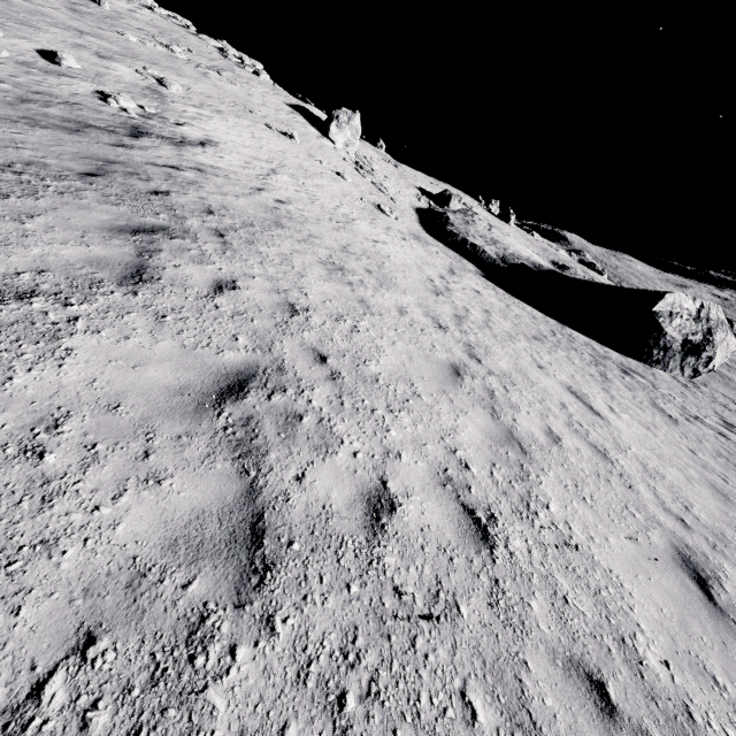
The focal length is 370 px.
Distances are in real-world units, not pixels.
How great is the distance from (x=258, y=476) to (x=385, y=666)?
1.63 m

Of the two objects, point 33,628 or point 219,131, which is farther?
point 219,131

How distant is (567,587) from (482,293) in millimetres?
15926

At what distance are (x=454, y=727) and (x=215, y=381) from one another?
337 centimetres

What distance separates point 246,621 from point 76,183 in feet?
26.5

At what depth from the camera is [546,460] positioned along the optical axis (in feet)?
17.6

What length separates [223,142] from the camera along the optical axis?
56.5 ft

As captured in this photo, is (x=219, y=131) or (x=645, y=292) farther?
(x=645, y=292)

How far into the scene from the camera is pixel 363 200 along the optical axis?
77.4ft

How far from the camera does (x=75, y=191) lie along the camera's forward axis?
21.0 feet

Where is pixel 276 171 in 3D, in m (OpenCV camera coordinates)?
(-4.33, -9.28, 17.42)

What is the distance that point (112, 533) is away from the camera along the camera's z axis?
2365mm

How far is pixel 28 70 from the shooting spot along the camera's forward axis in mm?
12680

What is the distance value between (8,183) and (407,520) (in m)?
7.66

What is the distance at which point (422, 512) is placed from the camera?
3473 millimetres

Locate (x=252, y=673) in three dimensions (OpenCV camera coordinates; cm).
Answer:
(-65, 171, 206)

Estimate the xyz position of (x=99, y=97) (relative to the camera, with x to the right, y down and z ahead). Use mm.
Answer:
(-10147, -10234, 13906)

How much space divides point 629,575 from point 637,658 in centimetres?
105

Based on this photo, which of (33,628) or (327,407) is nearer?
(33,628)

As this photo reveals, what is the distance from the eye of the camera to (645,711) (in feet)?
8.82

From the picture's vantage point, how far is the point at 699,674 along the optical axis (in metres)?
3.18

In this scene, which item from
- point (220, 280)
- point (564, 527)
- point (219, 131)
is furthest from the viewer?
point (219, 131)

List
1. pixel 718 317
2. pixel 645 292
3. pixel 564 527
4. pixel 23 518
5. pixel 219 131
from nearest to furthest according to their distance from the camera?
pixel 23 518, pixel 564 527, pixel 219 131, pixel 645 292, pixel 718 317
